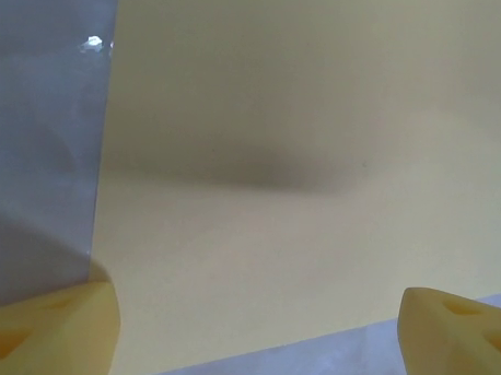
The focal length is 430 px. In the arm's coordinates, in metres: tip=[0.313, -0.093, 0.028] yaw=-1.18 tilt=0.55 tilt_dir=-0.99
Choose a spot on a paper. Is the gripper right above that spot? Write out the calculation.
Paper: pixel (359, 84)
Going straight down, the gripper lands at: (225, 266)
Error right in the picture ~ 0.038 m
Error up in the picture ~ 0.043 m
Picture right, in the arm's axes = (cos(yaw), sin(yaw)) = (cos(-1.18), sin(-1.18)) = (0.381, -0.925)
Picture up, in the arm's axes = (-sin(yaw), cos(yaw)) = (0.925, 0.381)
Move = error right * picture right + error up * picture up = 0.038 * (0.381, -0.925) + 0.043 * (0.925, 0.381) = (0.054, -0.019) m
New position = tip + move = (0.313, -0.093) + (0.054, -0.019) = (0.367, -0.112) m
Distance to move = sqrt(0.054**2 + (-0.019)**2) = 0.057 m
Lined up (within 0.02 m)? 0.057 >= 0.02, so no
